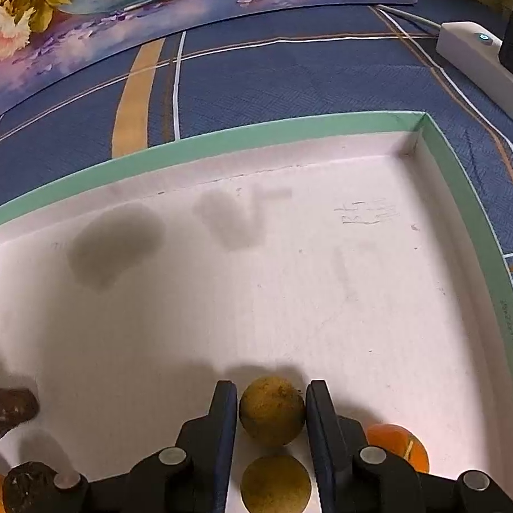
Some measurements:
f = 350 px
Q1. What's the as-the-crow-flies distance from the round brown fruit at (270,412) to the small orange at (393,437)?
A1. 4.2 centimeters or so.

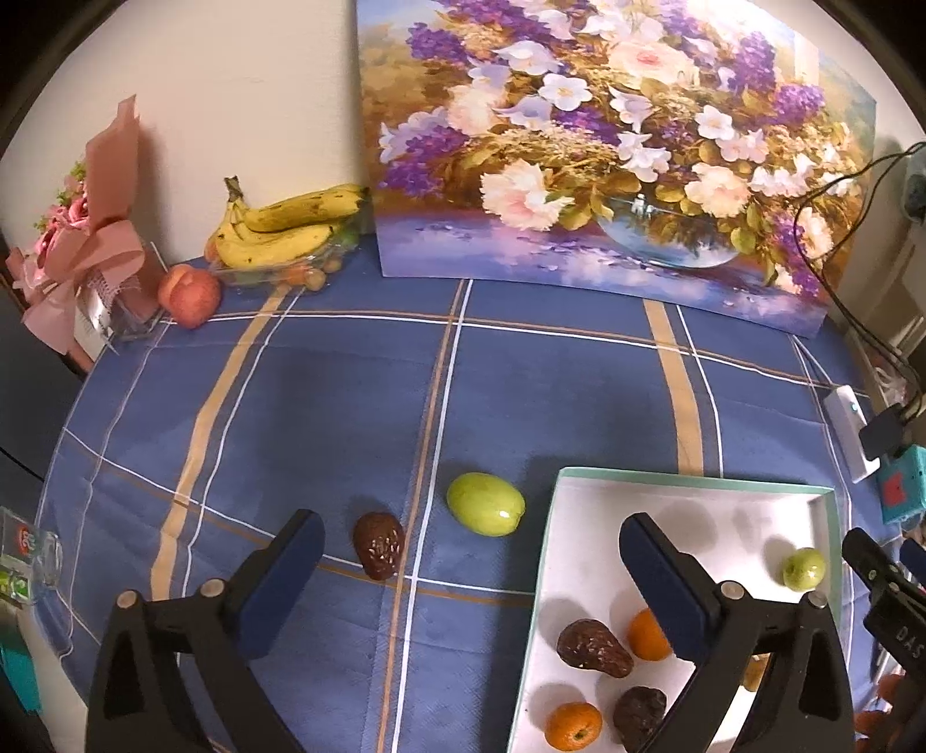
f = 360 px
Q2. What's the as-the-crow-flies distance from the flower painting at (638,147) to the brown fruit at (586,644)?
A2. 38.3 centimeters or so.

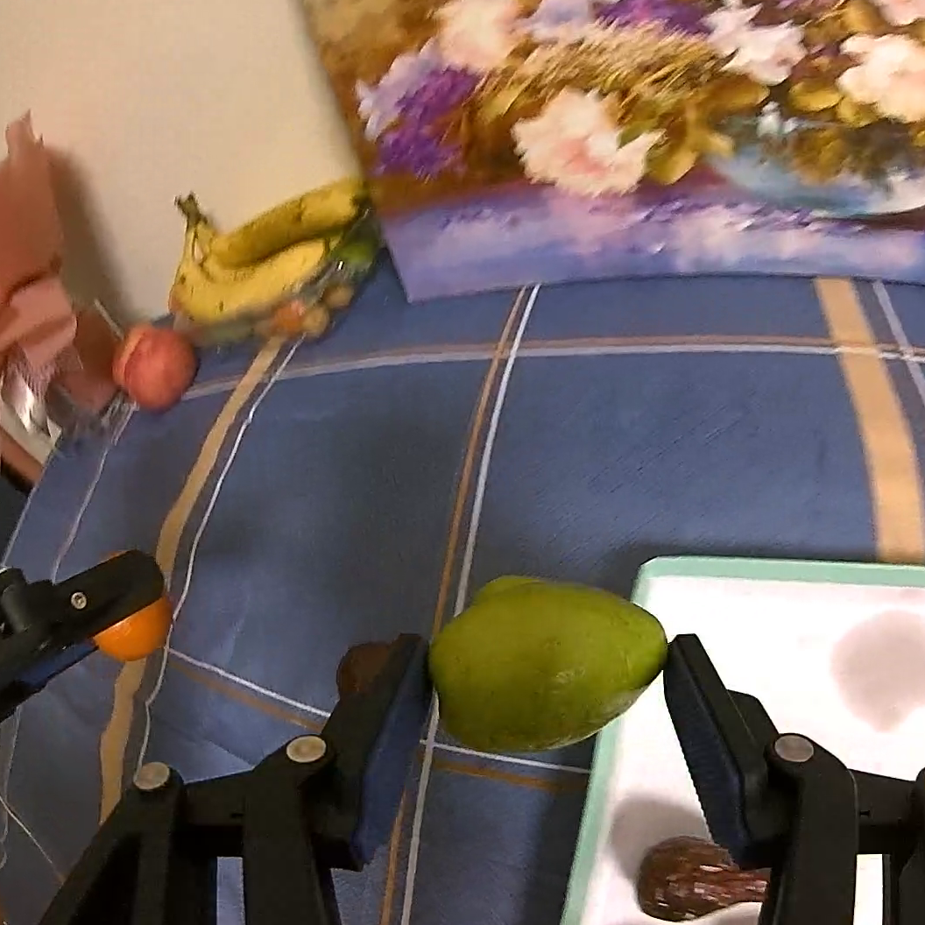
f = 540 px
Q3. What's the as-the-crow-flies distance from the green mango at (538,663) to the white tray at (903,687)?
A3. 17.2 centimeters or so.

